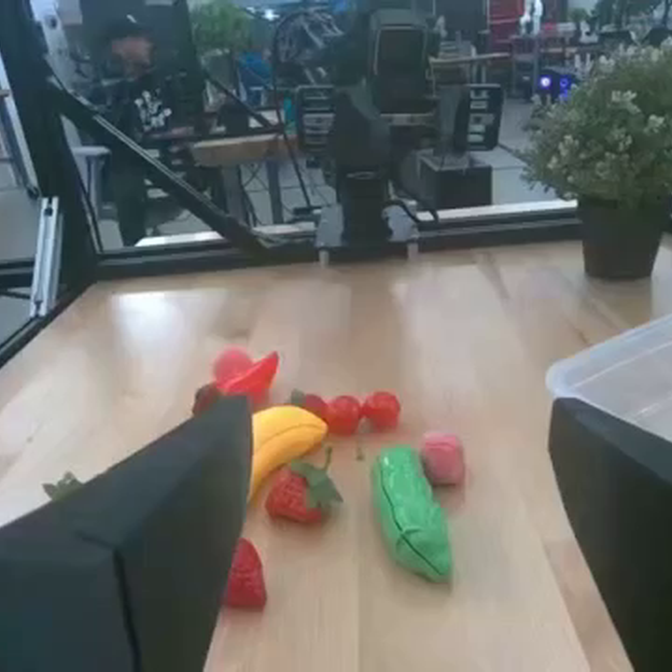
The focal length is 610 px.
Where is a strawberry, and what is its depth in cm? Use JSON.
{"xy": [245, 596], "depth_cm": 28.4}
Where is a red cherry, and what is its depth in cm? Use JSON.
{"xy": [381, 404], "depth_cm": 41.0}
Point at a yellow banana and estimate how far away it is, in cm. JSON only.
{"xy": [286, 428], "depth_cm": 38.2}
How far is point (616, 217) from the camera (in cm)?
57.3
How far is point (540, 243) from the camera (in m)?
0.746
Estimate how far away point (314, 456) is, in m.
0.397
